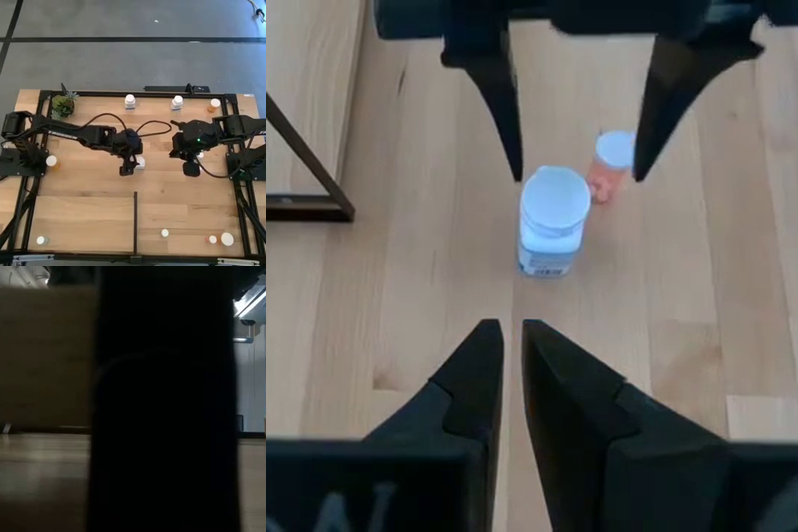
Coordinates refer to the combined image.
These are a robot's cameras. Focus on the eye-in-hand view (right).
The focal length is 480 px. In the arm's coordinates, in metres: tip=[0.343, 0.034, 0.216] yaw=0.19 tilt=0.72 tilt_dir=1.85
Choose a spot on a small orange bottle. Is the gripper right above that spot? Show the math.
Small orange bottle: at (612, 161)
Where the gripper would land: (507, 408)
Offset right in the image ≈ 0.069 m
Offset up in the image ≈ 0.143 m
Image right, in the arm's axes = (cos(yaw), sin(yaw)) = (cos(0.19), sin(0.19)) = (0.982, 0.189)
Image up, in the arm's axes = (-sin(yaw), cos(yaw)) = (-0.189, 0.982)
Move = offset right * image right + offset up * image up = 0.069 * (0.982, 0.189) + 0.143 * (-0.189, 0.982) = (0.041, 0.153) m
Goal = tip + move = (0.343, 0.034) + (0.041, 0.153) = (0.384, 0.187) m
Length of the move = sqrt(0.041^2 + 0.153^2) = 0.158 m
Lined up (within 0.02 m)? 0.158 >= 0.02, so no
